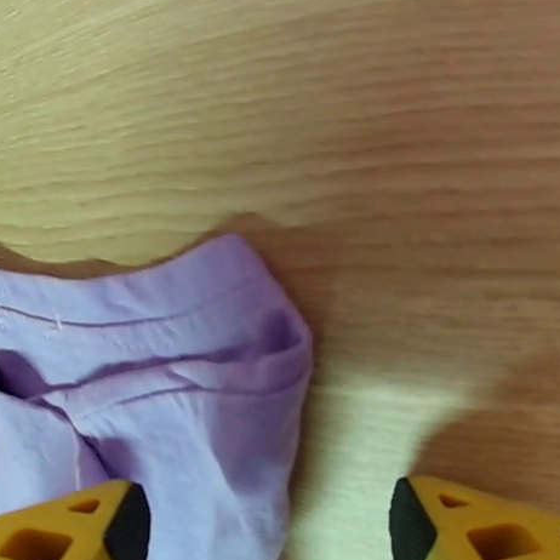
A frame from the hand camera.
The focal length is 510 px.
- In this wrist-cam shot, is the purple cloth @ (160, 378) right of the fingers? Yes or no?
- no
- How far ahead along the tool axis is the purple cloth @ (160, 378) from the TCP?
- 1.3 in
